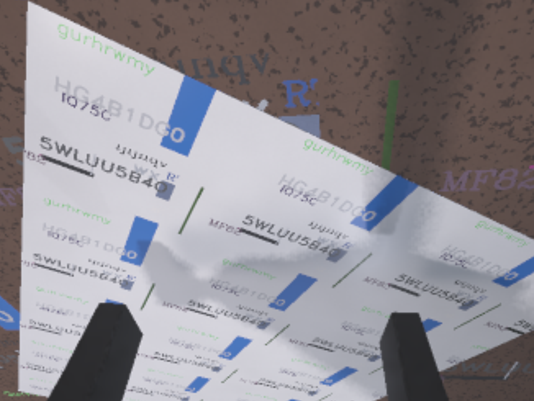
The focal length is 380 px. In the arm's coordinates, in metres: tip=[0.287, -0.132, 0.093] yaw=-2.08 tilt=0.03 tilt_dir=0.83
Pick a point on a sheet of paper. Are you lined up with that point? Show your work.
Sheet of paper: pixel (244, 247)
Spot straight below the gripper: (266, 259)
Offset right in the image ≈ -0.008 m
Offset up in the image ≈ 0.007 m
Image right, in the arm's axes = (cos(yaw), sin(yaw)) = (cos(-2.08), sin(-2.08)) = (-0.487, -0.873)
Image up, in the arm's axes = (-sin(yaw), cos(yaw)) = (0.873, -0.487)
Move = offset right × image right + offset up × image up = -0.008 × (-0.487, -0.873) + 0.007 × (0.873, -0.487) = (0.010, 0.004) m
Goal = tip + move = (0.287, -0.132) + (0.010, 0.004) = (0.297, -0.128) m
Distance to move = √(0.010² + 0.004²) = 0.011 m
Lined up (within 0.02 m)? 0.011 < 0.02, so yes
